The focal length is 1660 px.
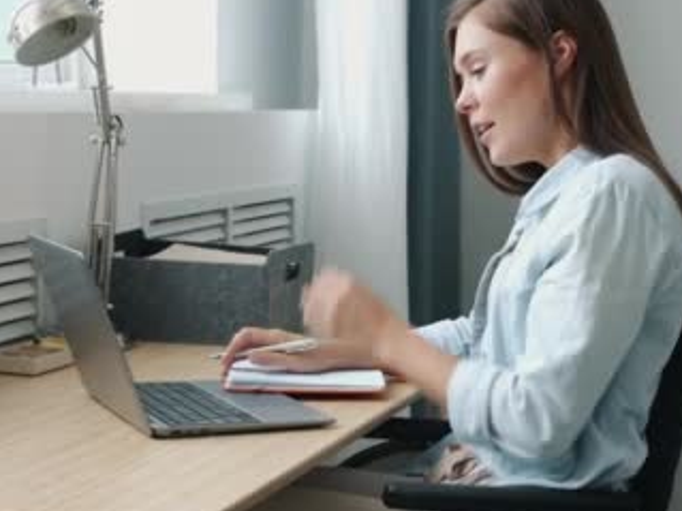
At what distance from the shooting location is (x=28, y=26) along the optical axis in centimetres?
212

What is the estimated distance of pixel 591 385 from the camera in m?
1.60

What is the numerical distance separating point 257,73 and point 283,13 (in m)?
0.16

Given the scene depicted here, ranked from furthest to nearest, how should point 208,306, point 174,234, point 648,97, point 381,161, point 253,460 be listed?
1. point 648,97
2. point 381,161
3. point 174,234
4. point 208,306
5. point 253,460

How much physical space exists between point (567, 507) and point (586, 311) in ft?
0.62

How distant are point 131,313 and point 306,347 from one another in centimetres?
44

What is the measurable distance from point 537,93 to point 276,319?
0.67m

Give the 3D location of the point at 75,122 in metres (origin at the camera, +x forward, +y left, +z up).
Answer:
(2.50, 0.40, 0.20)

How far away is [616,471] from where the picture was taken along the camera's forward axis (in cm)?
165

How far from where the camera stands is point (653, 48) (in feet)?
13.3

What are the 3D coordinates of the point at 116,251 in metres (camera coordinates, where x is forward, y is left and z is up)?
(2.50, 0.34, 0.01)

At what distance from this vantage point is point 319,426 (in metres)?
1.79

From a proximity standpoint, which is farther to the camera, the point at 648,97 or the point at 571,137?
the point at 648,97

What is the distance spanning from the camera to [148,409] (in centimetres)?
183

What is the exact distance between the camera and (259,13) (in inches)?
127

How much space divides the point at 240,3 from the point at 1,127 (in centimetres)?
97

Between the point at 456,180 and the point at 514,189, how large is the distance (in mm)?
1790

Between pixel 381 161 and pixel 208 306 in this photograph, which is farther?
pixel 381 161

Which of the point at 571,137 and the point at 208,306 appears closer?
the point at 571,137

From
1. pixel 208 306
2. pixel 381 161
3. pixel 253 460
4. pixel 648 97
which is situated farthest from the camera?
pixel 648 97

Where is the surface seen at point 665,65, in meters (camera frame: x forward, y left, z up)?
(4.05, -0.79, 0.46)

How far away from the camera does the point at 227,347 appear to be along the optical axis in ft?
7.29

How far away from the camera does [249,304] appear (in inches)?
91.9
